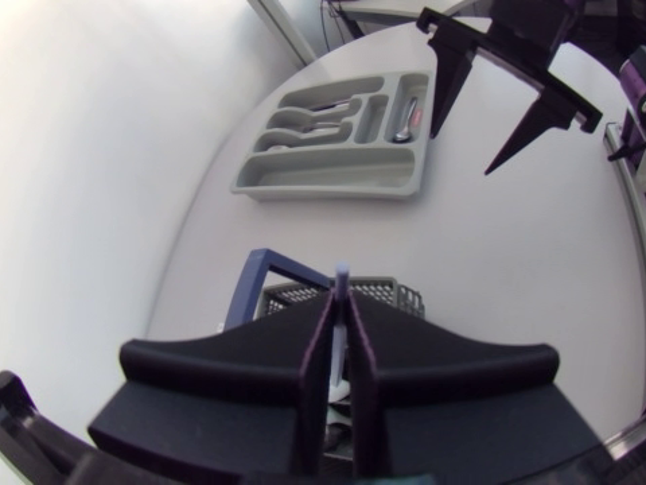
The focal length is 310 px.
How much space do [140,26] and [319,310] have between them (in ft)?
2.968

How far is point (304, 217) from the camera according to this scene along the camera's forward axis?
0.512m

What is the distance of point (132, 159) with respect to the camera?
0.609 m

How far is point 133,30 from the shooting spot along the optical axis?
54.4cm

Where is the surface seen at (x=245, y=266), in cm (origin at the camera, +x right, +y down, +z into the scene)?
(-5.6, 1.7, 21.7)

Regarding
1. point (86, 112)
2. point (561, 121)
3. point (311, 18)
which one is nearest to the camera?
point (561, 121)

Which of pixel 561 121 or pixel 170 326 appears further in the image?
pixel 170 326

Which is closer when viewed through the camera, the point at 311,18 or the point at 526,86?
the point at 526,86

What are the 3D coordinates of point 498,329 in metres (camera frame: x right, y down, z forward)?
(0.189, 0.099, 0.285)

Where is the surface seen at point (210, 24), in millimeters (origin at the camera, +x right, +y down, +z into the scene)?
(-381, -695, 760)

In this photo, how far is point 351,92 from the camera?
584 mm

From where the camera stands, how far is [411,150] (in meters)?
0.419

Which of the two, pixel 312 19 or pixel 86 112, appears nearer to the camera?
pixel 86 112

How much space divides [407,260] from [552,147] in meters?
0.271

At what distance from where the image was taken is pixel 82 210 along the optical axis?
50.8 centimetres

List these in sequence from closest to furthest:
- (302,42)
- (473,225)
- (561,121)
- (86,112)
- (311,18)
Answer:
(561,121) → (473,225) → (86,112) → (302,42) → (311,18)

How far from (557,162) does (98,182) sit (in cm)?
85.3

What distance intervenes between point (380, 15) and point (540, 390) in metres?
1.205

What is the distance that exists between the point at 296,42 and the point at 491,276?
2.669 feet

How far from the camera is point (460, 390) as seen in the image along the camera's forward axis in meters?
0.040

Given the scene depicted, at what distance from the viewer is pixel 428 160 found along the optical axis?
1.418 feet

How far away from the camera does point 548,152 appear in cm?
32.9

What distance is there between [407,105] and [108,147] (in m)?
0.653
